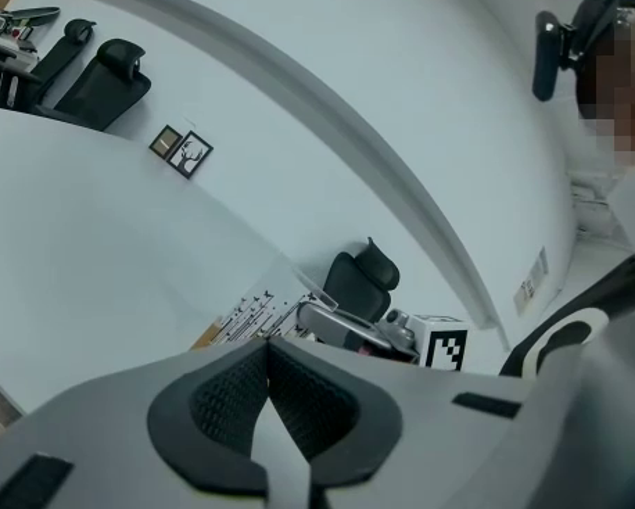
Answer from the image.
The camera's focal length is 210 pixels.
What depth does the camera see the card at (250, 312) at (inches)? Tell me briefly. The range from the camera to the card at (250, 312) is 9.0 in.
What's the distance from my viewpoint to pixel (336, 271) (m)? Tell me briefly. Pixel (336, 271) appears at a camera distance of 0.980 m.
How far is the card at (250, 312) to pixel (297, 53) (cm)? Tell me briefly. The distance separating the card at (250, 312) and pixel (297, 53) is roughly 103.0 cm.
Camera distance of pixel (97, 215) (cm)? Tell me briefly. Pixel (97, 215) has a depth from the camera of 24.2 cm.
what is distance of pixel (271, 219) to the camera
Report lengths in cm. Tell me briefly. The estimated depth of pixel (271, 219) from the camera is 102.0 cm.
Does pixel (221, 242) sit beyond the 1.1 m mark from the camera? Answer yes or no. No
